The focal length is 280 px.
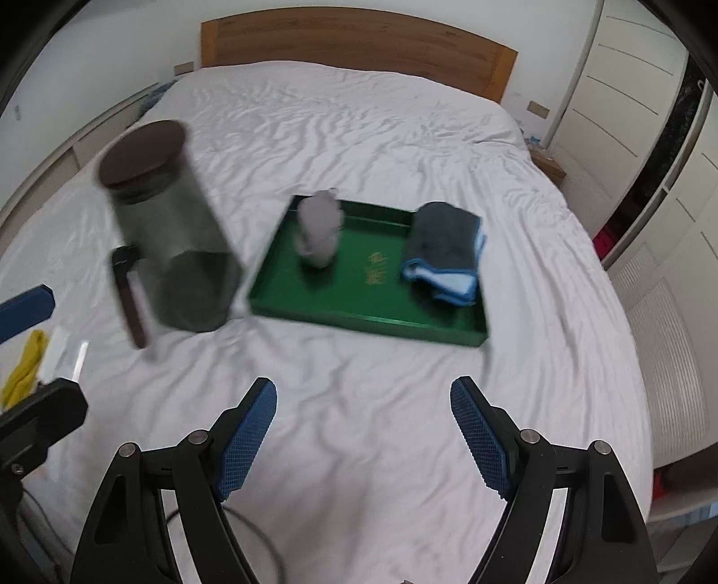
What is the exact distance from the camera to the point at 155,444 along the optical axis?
183mm

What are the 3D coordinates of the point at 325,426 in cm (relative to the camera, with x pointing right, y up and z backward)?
(-3.9, -11.1, -23.6)

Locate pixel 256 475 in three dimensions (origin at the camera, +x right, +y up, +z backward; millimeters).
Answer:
(-97, -150, -196)

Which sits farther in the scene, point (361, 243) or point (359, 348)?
point (361, 243)

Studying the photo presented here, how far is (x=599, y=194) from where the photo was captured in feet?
3.374

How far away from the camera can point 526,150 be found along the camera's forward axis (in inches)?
33.96

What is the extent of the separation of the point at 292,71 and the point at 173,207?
1131 mm

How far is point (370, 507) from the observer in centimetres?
19.8

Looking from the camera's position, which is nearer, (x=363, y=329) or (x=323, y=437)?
(x=323, y=437)

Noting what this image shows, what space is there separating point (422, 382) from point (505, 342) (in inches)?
5.09

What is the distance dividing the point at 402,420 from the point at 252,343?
0.546 feet

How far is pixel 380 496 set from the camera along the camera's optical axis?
20.6 cm

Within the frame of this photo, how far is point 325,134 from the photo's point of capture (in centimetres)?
58.6

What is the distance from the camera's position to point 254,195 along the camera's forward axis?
1.322 ft

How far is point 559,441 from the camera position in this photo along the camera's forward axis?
0.250 m

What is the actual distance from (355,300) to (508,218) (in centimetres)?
37.7

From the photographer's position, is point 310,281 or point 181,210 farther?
point 310,281

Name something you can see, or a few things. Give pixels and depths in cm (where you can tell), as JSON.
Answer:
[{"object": "dark stick", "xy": [128, 297], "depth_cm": 17.9}, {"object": "green tray", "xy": [350, 297], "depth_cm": 32.8}, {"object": "yellow cloth", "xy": [25, 366]}, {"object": "rolled grey cloth", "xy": [319, 234], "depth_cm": 32.1}, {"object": "dark lid", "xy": [143, 155]}]
